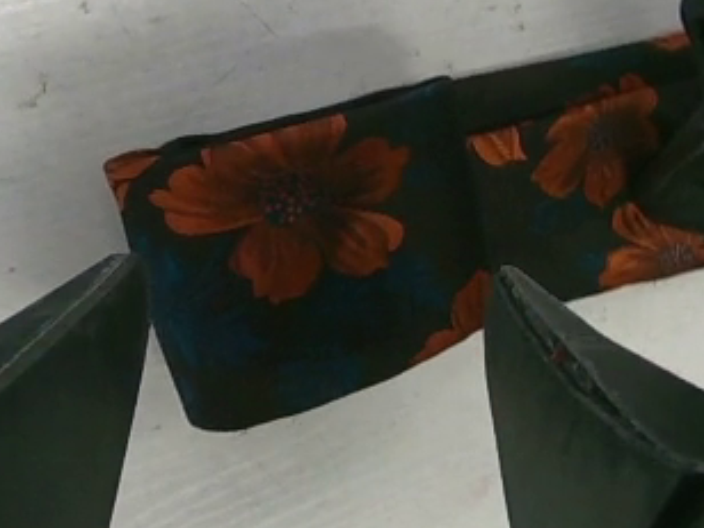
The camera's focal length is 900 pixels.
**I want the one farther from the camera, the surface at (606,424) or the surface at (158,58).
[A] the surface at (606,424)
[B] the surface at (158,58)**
[B] the surface at (158,58)

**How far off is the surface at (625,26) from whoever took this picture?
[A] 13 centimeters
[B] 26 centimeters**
[B] 26 centimeters

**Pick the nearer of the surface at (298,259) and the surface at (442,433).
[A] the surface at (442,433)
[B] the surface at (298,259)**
[B] the surface at (298,259)

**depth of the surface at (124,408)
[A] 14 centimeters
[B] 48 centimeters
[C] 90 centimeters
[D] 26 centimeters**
[A] 14 centimeters

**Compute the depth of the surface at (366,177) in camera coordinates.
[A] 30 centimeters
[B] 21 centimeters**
[B] 21 centimeters

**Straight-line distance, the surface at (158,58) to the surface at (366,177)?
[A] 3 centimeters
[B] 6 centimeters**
[B] 6 centimeters

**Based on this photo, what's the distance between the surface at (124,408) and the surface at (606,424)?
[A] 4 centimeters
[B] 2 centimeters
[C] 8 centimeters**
[C] 8 centimeters

